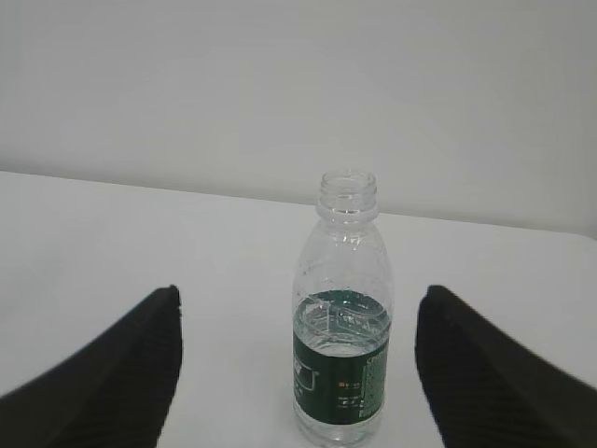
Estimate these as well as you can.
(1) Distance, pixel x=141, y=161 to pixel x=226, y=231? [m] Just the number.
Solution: 0.181
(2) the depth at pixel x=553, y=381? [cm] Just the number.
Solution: 7.5
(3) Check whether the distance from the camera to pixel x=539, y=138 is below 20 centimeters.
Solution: No
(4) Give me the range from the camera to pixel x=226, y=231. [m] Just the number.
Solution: 0.515
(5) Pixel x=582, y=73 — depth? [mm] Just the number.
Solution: 453
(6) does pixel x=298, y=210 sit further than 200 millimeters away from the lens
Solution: Yes
